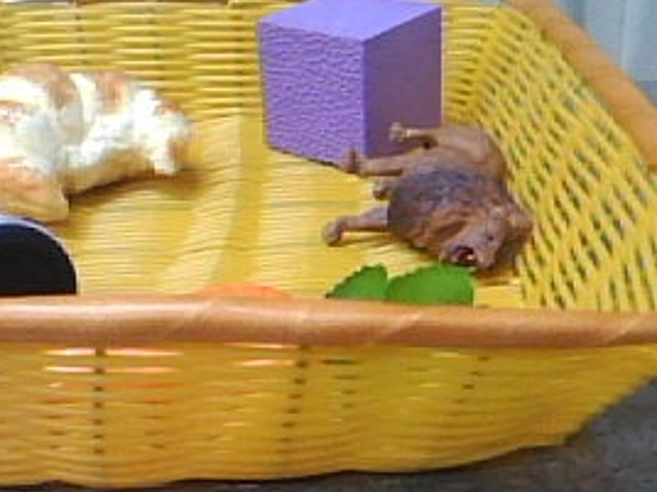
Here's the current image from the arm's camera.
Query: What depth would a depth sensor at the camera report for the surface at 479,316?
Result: approximately 260mm
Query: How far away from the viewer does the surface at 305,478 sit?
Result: approximately 314mm
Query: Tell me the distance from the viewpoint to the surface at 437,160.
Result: approximately 461mm
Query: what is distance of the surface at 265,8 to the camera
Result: approximately 601mm
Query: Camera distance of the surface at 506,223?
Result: approximately 429mm
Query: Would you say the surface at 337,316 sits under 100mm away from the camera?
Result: no
